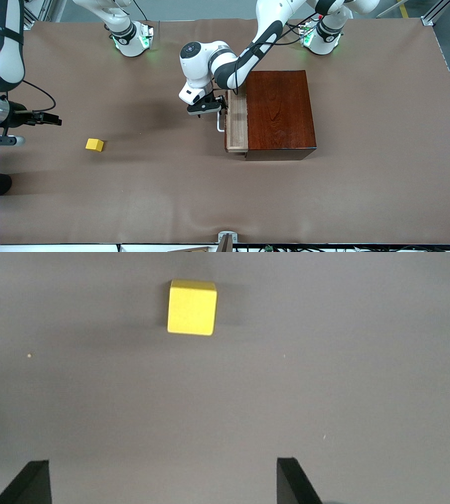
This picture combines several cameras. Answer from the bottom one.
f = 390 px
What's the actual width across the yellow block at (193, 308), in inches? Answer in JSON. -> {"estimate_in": 2.0}
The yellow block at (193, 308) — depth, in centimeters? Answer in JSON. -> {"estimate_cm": 41.3}
